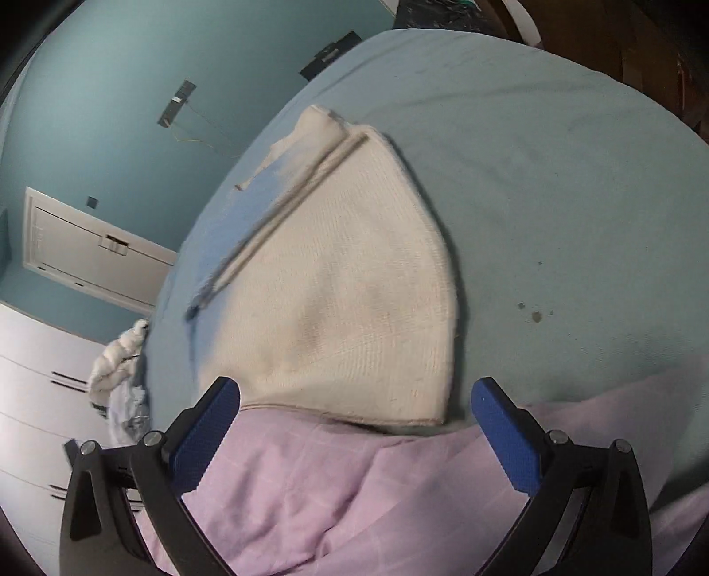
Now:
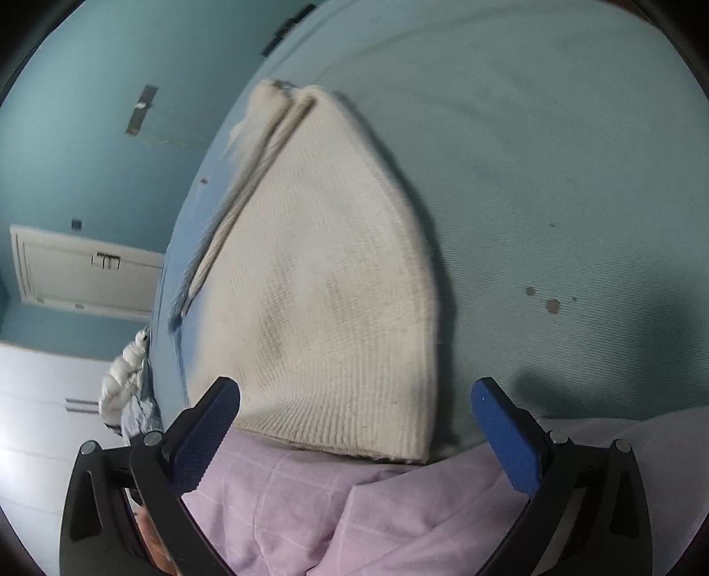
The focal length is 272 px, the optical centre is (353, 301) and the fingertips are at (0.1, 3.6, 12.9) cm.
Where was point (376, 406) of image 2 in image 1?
[404, 383]
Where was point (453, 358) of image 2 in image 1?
[465, 350]
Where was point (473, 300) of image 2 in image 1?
[481, 310]
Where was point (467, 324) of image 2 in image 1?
[476, 327]
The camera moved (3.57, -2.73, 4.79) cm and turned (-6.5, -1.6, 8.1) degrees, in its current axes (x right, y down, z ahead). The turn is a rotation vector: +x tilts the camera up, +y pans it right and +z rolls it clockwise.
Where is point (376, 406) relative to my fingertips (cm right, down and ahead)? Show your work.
In image 1: (404, 383)
Lens distortion: small
Without the rotation = (404, 383) rotated by (6.5, 1.6, -8.1) degrees = (419, 343)
Parallax in y = 343 - 406 = -63 px
Pixels from centre = 343 - 301 = 42 px
Depth = (focal length * move down - pixels from centre * move ahead) / parallax = (272 * (-2.73) - 42 * 4.79) / (-63) = (-742.56 - 201.18) / (-63) = -943.74 / (-63) = 15.0 cm
Right of the camera ≈ 1.3 cm
Down from the camera ≈ 6.1 cm
Offset = (right, down, depth) - fingertips = (1.3, 6.1, 15.0) - (0.1, 3.6, 12.9) = (1.2, 2.5, 2.1) cm
If I closed now, would that point be between the fingertips? no
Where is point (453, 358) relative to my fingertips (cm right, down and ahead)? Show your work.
In image 1: (465, 350)
Lens distortion: small
Without the rotation = (465, 350) rotated by (6.5, 1.6, -8.1) degrees = (476, 302)
Parallax in y = 302 - 358 = -56 px
Pixels from centre = 302 - 301 = 1 px
Depth = (focal length * move down - pixels from centre * move ahead) / parallax = (272 * (-2.73) - 1 * 4.79) / (-56) = (-742.56 - 4.79) / (-56) = -747.35 / (-56) = 13.3 cm
Right of the camera ≈ 5.2 cm
Down from the camera ≈ 3.0 cm
Offset = (right, down, depth) - fingertips = (5.2, 3.0, 13.3) - (0.1, 3.6, 12.9) = (5.1, -0.6, 0.4) cm
If I closed now, would that point be between the fingertips? no
